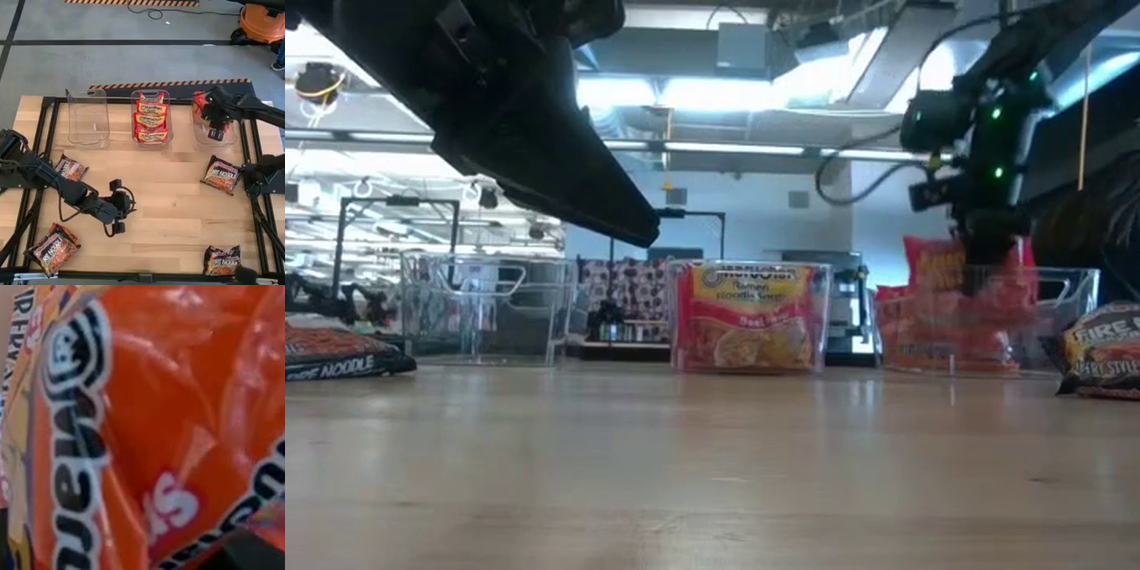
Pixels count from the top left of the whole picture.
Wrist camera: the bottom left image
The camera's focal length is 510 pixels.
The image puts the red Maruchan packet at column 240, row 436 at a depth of 2.5 inches.
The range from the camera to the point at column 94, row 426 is 2.3 inches.
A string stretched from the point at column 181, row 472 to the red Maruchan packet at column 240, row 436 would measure 0.3 inches.
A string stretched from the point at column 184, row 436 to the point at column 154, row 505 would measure 0.4 inches.
